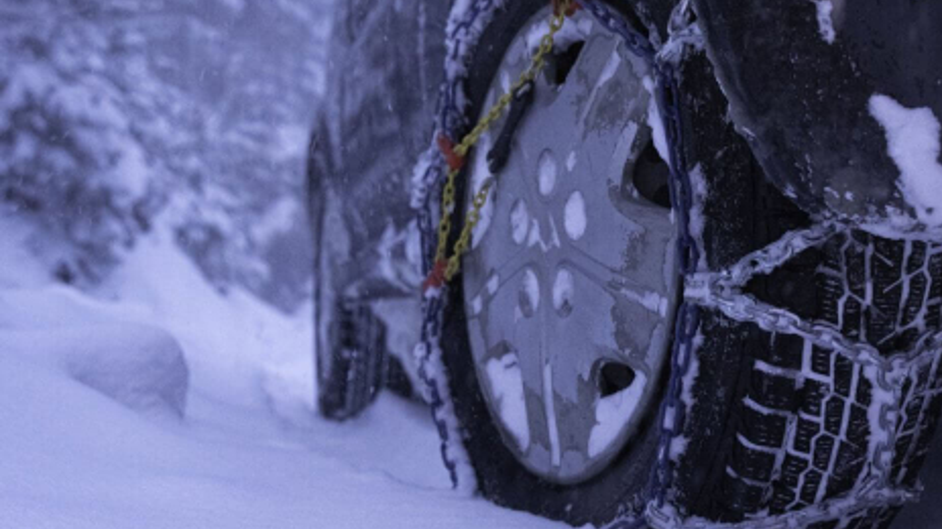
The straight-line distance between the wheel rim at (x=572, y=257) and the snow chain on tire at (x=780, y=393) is 27.8 centimetres.
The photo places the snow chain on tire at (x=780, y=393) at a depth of 108.4 centimetres.
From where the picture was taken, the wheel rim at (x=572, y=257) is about 128.5 centimetres away.
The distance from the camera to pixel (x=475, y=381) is 147.5 centimetres.
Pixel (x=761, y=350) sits 108.0 centimetres from the camera.
